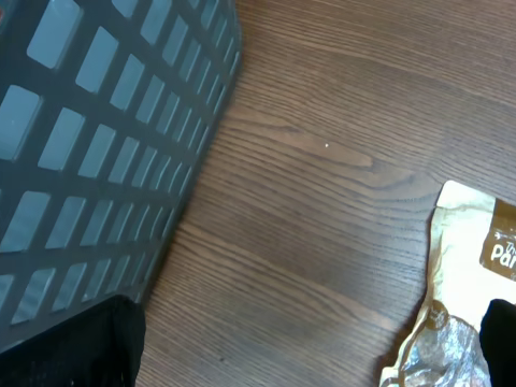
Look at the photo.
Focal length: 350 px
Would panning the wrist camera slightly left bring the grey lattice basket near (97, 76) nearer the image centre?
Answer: yes
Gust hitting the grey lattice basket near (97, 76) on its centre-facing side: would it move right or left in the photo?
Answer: left
